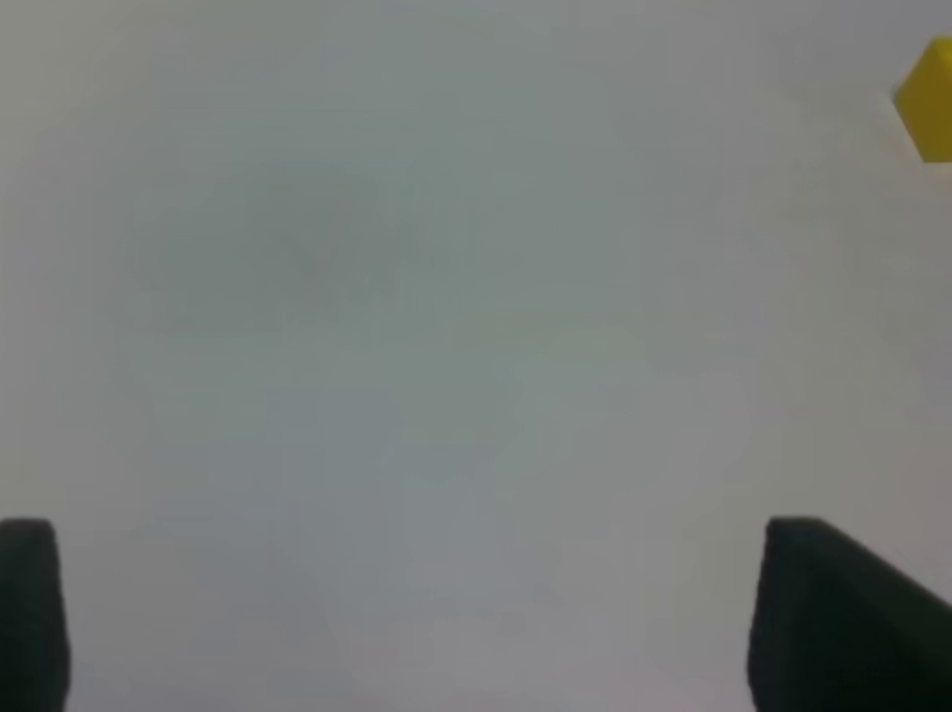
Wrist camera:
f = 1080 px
**Question:** how far is the hand from the yellow block at the finger tips
A) 781 mm
B) 427 mm
**Answer:** B) 427 mm

